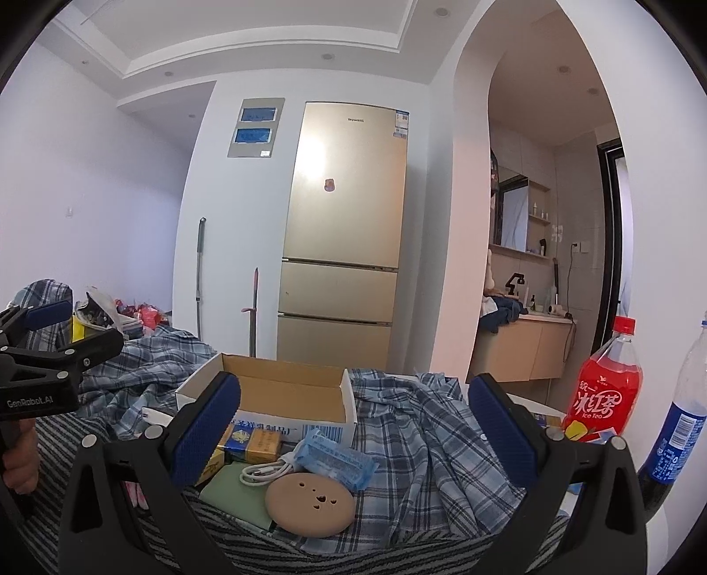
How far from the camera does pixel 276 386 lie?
0.454 m

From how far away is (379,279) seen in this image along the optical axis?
1.225m

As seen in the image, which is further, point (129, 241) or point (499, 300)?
point (129, 241)

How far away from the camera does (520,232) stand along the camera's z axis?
70.41 inches

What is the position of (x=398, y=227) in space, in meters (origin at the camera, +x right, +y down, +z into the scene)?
(0.213, -0.310, 1.207)

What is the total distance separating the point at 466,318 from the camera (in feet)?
4.420

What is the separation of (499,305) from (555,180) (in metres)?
1.479

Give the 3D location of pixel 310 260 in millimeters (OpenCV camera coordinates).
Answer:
(-185, -155, 1202)

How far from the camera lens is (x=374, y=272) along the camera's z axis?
4.004 ft

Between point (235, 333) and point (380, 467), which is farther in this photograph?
point (235, 333)

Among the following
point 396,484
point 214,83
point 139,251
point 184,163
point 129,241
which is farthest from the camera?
point 184,163

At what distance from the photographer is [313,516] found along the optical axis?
6.66 inches

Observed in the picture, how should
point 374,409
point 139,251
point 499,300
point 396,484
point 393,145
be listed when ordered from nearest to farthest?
point 396,484 < point 374,409 < point 393,145 < point 499,300 < point 139,251

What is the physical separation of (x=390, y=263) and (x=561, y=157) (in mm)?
1993

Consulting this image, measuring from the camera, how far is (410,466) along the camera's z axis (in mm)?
277

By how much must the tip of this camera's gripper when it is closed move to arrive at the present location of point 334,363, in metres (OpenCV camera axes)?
(-0.084, 0.283, 1.125)

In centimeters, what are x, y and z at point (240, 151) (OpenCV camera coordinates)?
(-78.9, -101.5, 160.2)

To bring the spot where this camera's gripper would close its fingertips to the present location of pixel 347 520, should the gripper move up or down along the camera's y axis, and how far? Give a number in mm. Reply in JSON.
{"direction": "down", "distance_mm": 154}

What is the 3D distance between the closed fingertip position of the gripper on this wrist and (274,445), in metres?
0.208

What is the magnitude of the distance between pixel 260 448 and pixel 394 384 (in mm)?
287

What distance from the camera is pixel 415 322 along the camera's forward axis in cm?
171.5

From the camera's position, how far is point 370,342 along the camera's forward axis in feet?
4.099

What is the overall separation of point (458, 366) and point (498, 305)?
15.75 inches

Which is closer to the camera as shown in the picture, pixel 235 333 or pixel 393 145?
pixel 393 145

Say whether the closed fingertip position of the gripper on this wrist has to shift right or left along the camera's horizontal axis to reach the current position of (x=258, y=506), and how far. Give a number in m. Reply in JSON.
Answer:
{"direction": "left", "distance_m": 0.085}

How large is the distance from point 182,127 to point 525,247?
381.1 cm

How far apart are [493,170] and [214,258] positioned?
1.868 m
